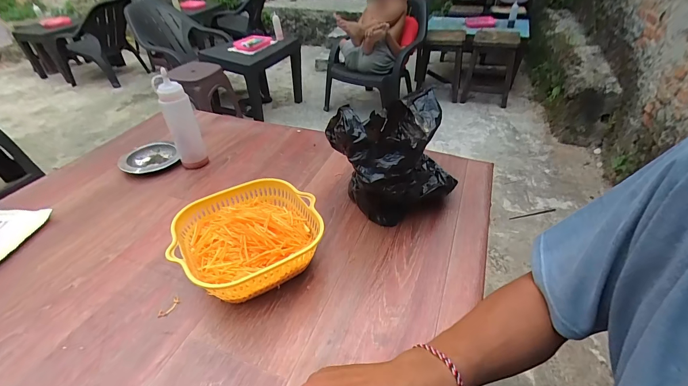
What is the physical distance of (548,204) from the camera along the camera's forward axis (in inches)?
65.11

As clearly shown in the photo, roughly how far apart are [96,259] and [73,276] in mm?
32

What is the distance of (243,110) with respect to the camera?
276.9 centimetres

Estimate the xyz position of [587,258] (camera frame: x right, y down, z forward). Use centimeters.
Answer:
(21.6, 5.8, 29.7)

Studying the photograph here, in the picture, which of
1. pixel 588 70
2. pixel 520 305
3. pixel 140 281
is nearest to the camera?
pixel 520 305

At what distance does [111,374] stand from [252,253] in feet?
0.598

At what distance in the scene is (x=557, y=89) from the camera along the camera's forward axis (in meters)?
2.232

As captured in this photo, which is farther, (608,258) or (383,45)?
(383,45)

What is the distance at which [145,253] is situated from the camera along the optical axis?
0.479m

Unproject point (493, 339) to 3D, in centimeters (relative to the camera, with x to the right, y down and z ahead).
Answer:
(13.5, 13.2, 30.2)

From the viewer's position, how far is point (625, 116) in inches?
68.07

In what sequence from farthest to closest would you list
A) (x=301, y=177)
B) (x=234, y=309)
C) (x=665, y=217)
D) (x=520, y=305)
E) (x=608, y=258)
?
(x=301, y=177)
(x=234, y=309)
(x=520, y=305)
(x=608, y=258)
(x=665, y=217)

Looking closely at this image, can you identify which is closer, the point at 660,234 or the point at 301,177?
the point at 660,234

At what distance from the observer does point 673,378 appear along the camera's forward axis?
0.213 m

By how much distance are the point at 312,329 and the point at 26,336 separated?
32.9cm

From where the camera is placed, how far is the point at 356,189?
1.586 ft

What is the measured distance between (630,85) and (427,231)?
194.9 centimetres

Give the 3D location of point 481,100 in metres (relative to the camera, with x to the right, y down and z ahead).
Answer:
(1.054, -0.709, 2.572)

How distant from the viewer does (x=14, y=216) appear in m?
0.549

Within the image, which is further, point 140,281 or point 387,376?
point 140,281

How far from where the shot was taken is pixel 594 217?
1.029 feet

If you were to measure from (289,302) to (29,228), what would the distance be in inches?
17.31

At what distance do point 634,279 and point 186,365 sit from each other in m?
0.415
